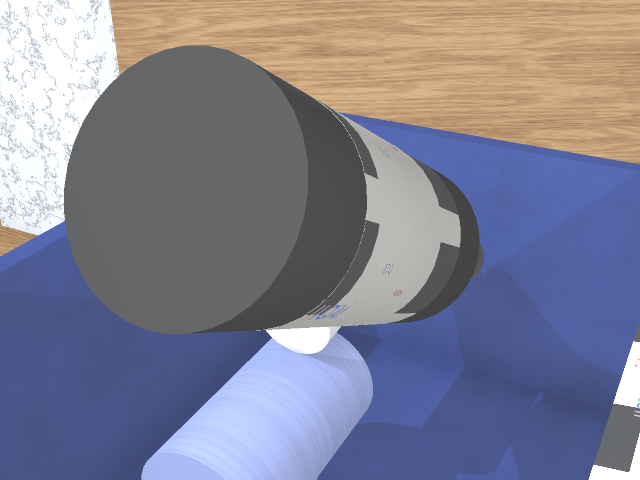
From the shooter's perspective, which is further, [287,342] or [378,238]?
[287,342]

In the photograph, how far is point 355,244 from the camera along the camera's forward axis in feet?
0.721

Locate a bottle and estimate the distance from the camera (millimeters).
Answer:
[255,206], 192 millimeters

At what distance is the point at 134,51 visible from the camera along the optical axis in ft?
9.734

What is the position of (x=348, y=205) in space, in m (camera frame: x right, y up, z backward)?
(0.008, 0.009, -0.210)

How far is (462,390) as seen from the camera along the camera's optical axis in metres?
0.523

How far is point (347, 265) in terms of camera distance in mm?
221

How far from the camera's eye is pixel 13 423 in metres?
0.367

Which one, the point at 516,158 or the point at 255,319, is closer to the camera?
the point at 255,319

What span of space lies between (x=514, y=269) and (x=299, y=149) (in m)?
0.335

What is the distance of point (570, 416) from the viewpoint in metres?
0.500

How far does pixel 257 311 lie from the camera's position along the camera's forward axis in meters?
0.198

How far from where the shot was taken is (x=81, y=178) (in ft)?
0.706

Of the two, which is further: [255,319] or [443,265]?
[443,265]

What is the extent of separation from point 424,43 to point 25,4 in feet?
4.782

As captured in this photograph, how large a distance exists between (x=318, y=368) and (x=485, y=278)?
0.166m

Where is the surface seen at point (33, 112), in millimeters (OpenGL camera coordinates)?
(-909, 405, -2452)

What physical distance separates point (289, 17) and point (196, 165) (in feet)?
9.334
